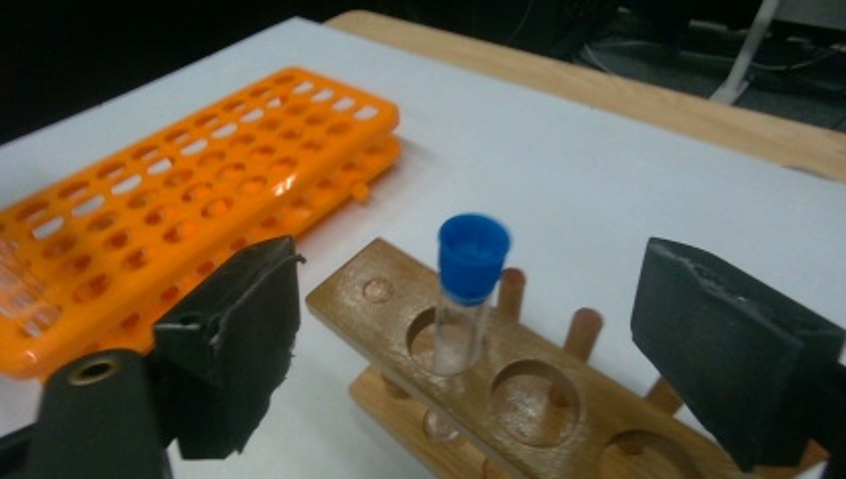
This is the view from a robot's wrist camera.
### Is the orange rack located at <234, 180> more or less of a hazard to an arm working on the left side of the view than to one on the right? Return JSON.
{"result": "more"}

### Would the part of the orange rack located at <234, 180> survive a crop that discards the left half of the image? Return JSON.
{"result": "no"}

